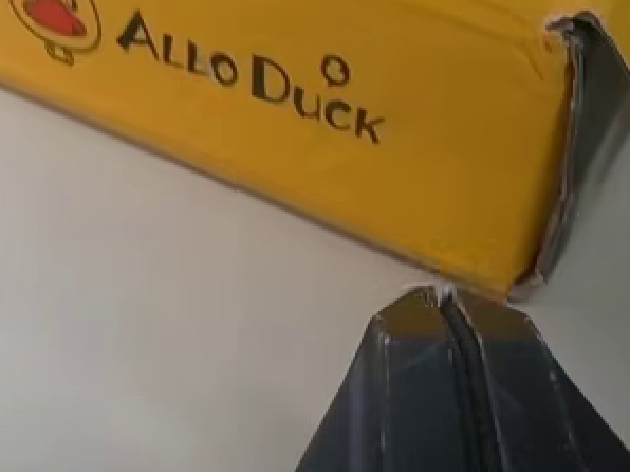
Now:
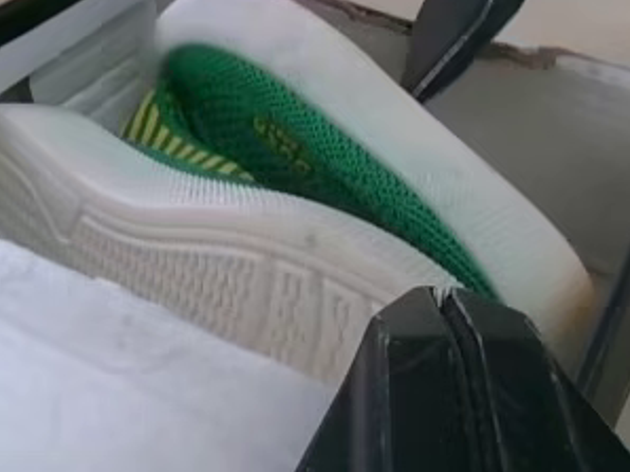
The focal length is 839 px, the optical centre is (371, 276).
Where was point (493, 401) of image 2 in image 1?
on the gripper
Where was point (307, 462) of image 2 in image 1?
on the gripper
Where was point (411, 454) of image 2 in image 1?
on the gripper
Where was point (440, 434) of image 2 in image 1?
on the gripper
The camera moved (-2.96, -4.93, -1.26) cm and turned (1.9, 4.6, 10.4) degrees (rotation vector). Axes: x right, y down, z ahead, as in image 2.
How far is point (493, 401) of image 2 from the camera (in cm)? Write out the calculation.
In image 1: it moves with the camera, so can't triangulate
Estimated depth ~ 6.9 cm
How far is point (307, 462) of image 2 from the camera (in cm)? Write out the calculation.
In image 1: it moves with the camera, so can't triangulate
Estimated depth ~ 7.2 cm
